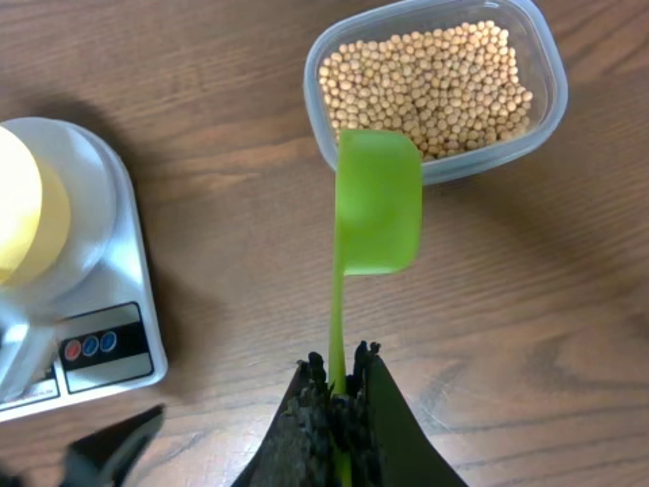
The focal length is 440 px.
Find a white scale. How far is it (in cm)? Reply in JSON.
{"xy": [93, 284], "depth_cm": 32.3}
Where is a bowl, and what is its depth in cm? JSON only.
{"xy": [532, 45], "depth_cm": 28.6}
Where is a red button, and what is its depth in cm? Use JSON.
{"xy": [72, 346], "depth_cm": 32.1}
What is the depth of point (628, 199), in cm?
32.9
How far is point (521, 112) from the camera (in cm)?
29.7
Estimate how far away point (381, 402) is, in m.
0.07
